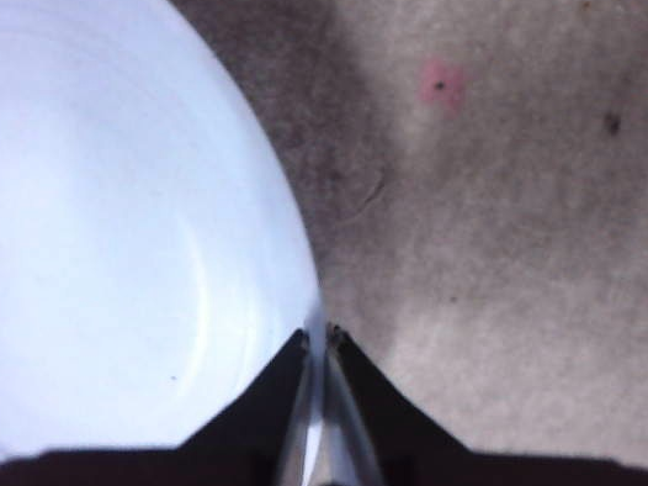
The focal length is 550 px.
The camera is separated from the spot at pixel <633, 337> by 5.2 inches.
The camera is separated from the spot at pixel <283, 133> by 5.5 inches.
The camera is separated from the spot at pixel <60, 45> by 5.6 inches.
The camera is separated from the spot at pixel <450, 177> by 5.2 inches.
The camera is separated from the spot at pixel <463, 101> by 5.0 inches.
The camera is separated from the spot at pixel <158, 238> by 6.0 inches.
